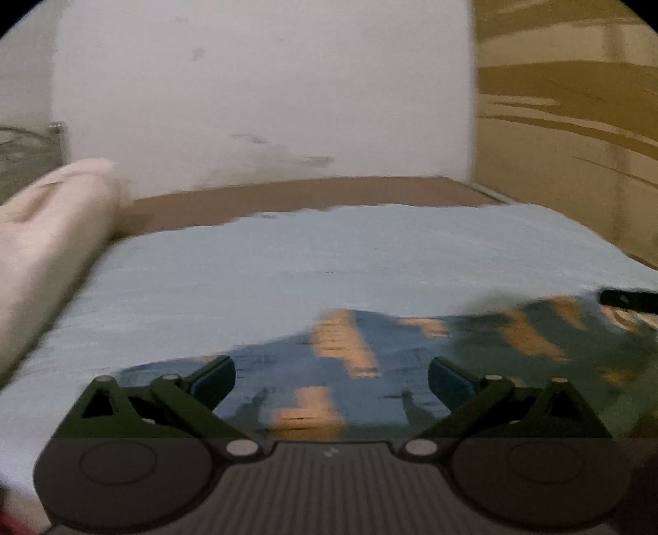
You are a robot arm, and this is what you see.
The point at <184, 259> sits fifty centimetres from the camera.
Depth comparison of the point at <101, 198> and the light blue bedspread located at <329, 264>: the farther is the point at <101, 198>.
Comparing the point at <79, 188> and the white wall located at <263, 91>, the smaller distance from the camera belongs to the point at <79, 188>.
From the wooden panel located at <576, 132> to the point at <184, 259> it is one hundred twenty centimetres.
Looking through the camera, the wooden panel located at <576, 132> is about sixty-nine centimetres away.
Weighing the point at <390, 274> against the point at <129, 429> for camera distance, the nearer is the point at <129, 429>.
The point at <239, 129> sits one hundred twenty-six centimetres from the camera.
